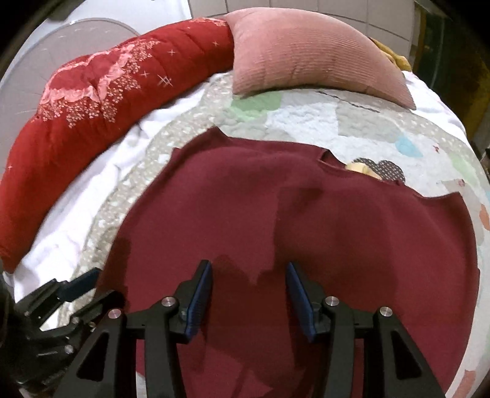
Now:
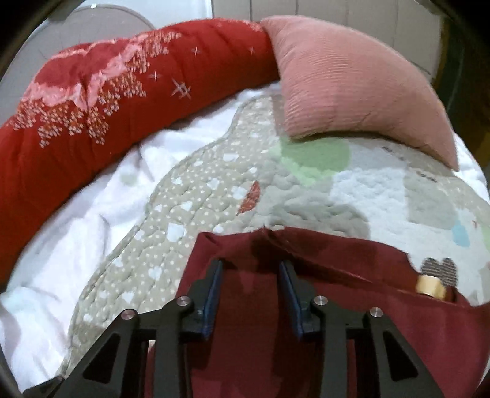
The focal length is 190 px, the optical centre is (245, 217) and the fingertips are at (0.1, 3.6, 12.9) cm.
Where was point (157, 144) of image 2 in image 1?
[151, 119]
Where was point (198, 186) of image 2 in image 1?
[178, 133]
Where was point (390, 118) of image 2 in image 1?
[319, 68]
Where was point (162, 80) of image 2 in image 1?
[150, 76]
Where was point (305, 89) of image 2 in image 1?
[244, 62]
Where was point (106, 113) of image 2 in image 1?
[114, 101]
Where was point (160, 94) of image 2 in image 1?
[150, 86]
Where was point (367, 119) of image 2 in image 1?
[297, 72]
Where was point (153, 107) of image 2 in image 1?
[146, 95]
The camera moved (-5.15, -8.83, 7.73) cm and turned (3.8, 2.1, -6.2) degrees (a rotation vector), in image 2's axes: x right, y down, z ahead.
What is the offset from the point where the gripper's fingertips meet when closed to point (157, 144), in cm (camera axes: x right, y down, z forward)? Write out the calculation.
In image 1: (151, 119)
Lens distortion: too large to triangulate
Depth ≈ 22.4 cm
Right of the camera ≈ -12.0 cm
Down from the camera ≈ -10.0 cm
From the fingertips = (right, down, depth) − fingertips = (-12.0, -10.0, 22.4) − (0.1, 3.6, 12.9) = (-12.1, -13.6, 9.5) cm
Between the fingers? no
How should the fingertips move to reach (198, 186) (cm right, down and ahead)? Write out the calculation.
In image 1: (178, 133)
Lens distortion: too large to triangulate
Depth ≈ 17.3 cm
Right of the camera = (x − centre x) × depth ÷ focal length = (198 − 245) × 17.3 ÷ 190 = -4.3 cm
Down from the camera = (y − centre y) × depth ÷ focal length = (186 − 217) × 17.3 ÷ 190 = -2.8 cm
From the fingertips = (right, down, depth) − fingertips = (-4.3, -2.8, 17.3) − (0.1, 3.6, 12.9) = (-4.4, -6.4, 4.4) cm
Between the fingers? no
